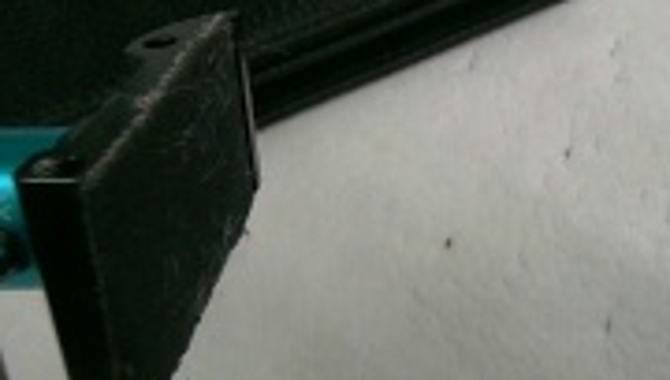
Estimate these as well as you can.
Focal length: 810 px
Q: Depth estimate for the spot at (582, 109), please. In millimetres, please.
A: 146 mm or so.
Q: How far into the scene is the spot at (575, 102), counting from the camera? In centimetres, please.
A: Its depth is about 14.8 cm.
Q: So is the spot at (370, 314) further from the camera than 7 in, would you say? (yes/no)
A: no
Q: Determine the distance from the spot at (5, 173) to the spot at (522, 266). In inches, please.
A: Straight line: 3.1 in.
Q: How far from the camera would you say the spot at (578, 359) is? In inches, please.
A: Roughly 4.8 in.
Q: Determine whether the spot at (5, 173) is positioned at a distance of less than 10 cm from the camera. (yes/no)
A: yes
